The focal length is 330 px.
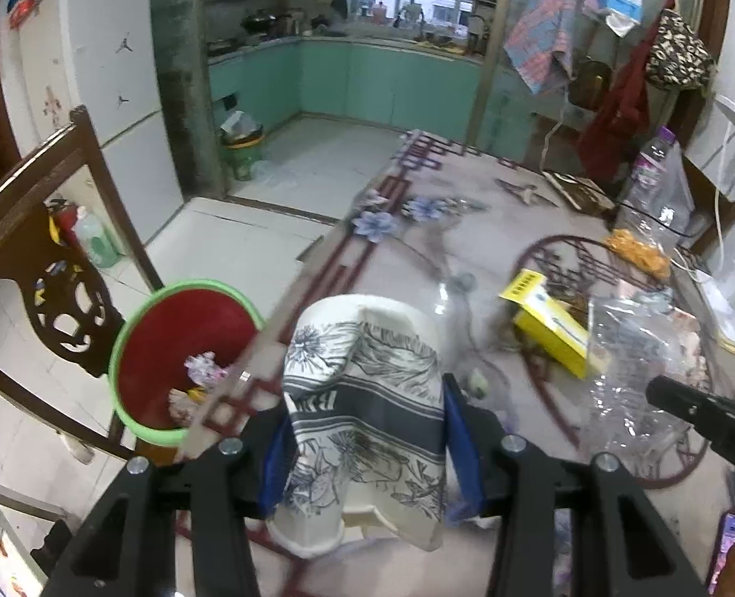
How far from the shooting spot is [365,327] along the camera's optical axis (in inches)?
3.85

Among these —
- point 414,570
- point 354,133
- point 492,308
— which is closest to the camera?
point 414,570

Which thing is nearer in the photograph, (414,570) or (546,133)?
(414,570)

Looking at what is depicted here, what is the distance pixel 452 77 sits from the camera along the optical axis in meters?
1.940

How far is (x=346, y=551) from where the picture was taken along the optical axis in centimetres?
19.6

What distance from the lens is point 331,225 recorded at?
156.9cm

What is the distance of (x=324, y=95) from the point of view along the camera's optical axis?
2.357 metres

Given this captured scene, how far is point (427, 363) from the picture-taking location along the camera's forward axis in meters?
0.102

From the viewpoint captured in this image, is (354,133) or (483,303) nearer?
(483,303)

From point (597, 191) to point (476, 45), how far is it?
2.309m

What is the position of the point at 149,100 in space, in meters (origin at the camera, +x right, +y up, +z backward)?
(-1.020, 0.921, -1.072)

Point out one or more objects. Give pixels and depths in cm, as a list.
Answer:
- crushed floral paper cup (365,407): 9.8 cm
- bench (483,242): 43.8 cm

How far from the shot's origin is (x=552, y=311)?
0.300m

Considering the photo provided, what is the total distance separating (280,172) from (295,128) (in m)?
0.760

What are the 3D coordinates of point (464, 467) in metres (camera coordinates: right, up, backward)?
(0.026, -0.046, -0.079)

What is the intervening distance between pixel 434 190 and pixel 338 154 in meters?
1.764

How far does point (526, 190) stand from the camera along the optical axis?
557 mm

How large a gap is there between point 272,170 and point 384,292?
5.967 ft
